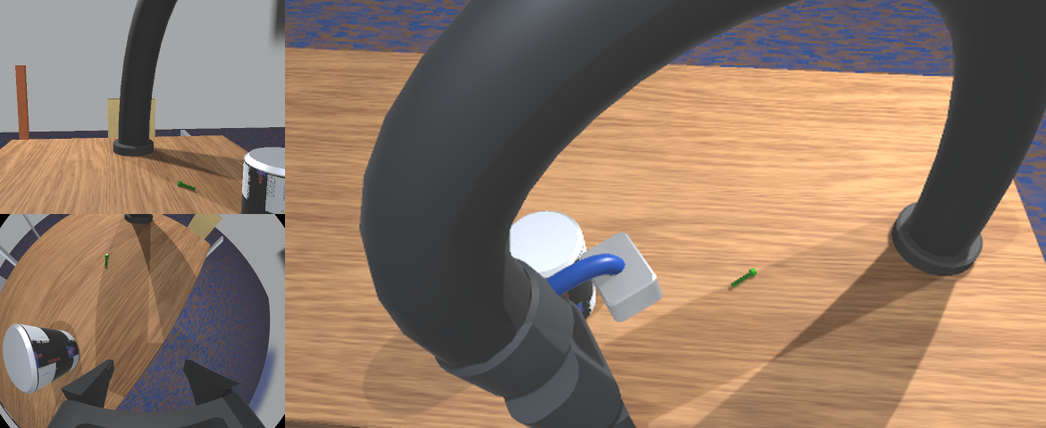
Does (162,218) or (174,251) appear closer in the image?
(174,251)

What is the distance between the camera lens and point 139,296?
18.5 cm

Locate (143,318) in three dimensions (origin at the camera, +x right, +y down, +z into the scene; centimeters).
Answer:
(0.1, -0.3, 18.0)

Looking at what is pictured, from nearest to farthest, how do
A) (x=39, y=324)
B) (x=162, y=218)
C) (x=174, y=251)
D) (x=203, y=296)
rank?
(x=39, y=324) → (x=174, y=251) → (x=162, y=218) → (x=203, y=296)

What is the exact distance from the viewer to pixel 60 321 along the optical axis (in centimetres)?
15.5

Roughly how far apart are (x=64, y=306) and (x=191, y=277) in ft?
0.900

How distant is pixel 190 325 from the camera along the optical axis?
1.230m

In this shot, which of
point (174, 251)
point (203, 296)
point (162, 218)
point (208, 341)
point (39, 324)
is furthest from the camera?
point (203, 296)

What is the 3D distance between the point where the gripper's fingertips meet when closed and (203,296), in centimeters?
157.6

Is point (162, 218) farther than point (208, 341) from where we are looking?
No

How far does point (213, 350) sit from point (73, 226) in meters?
1.789

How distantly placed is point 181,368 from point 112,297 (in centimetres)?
124.8

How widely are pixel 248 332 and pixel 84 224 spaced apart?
9.524 ft

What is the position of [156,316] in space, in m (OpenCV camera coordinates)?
(0.024, -0.009, 0.185)

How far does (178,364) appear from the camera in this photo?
1138mm

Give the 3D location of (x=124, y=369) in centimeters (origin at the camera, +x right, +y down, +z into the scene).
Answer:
(-3.1, 8.2, 16.3)

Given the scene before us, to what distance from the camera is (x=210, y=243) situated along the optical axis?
1681 mm

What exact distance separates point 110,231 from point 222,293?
1.944m

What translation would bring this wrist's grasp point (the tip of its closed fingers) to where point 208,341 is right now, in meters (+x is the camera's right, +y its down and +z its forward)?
(0.908, 0.239, 1.145)

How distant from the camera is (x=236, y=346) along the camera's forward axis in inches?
53.19

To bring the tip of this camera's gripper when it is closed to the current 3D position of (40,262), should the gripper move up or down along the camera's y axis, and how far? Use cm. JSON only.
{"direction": "up", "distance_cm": 20.5}

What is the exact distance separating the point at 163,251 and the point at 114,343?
228 millimetres

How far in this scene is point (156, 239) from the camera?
21.7 cm

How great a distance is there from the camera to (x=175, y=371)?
44.06 inches

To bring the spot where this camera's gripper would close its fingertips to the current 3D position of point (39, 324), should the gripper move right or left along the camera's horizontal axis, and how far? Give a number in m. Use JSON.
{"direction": "left", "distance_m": 0.222}

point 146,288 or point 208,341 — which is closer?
point 146,288

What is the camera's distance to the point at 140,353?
171mm
